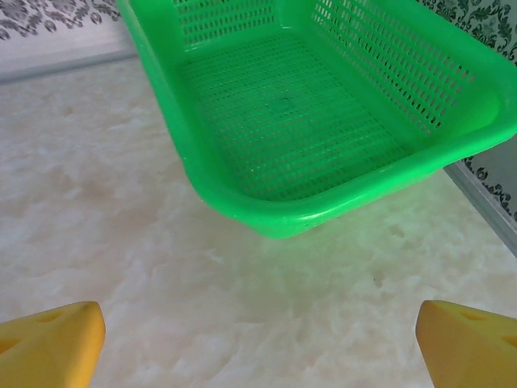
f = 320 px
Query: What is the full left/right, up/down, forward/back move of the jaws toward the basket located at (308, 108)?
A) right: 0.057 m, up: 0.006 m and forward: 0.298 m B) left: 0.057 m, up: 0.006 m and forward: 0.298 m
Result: A
